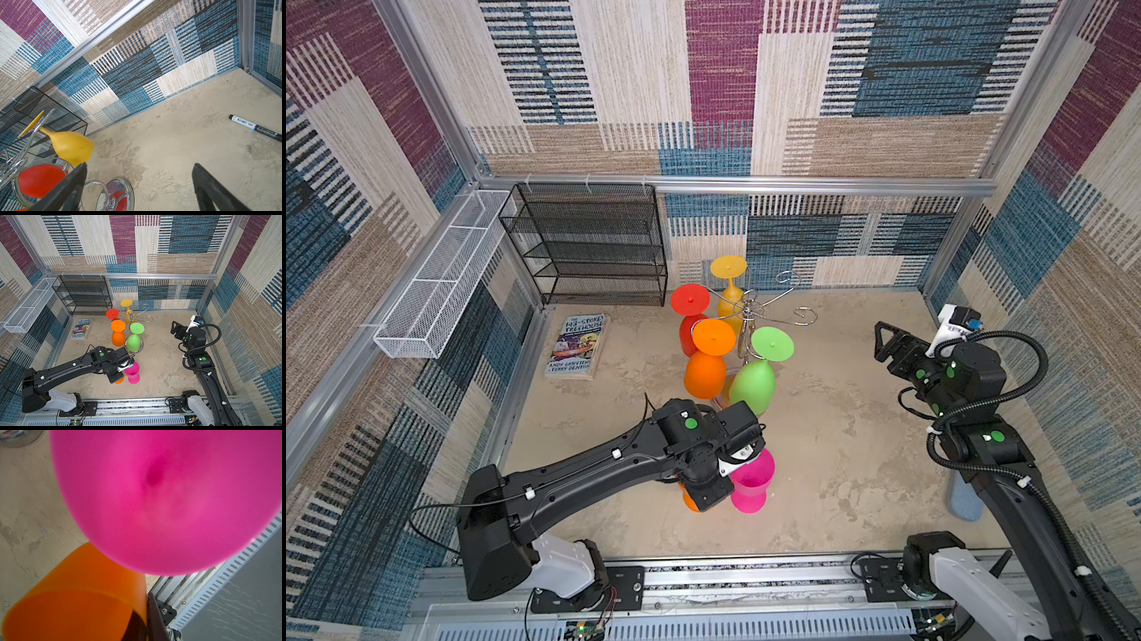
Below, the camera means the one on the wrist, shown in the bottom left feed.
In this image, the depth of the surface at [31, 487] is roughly 204 mm.
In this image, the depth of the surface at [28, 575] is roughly 273 mm.
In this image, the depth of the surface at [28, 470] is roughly 195 mm.
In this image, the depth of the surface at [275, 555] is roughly 223 mm.
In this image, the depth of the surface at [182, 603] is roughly 279 mm.
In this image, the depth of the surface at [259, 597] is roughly 262 mm.
